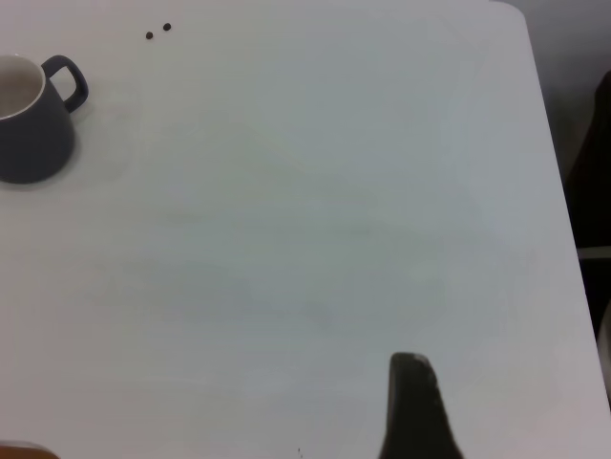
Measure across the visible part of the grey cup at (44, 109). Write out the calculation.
Real size: about 10.5 cm
Edges: (44, 62), (44, 179)
Apparent size = 179 - 62 = 117 px
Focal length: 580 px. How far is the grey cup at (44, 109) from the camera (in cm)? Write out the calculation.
Depth = focal length * real size / apparent size = 580 * 10.5 / 117 = 52.1 cm
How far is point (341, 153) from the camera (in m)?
0.572
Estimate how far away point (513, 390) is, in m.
0.463
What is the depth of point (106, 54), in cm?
62.4
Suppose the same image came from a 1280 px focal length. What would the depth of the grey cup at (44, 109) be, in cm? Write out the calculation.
Depth = focal length * real size / apparent size = 1280 * 10.5 / 117 = 114.9 cm
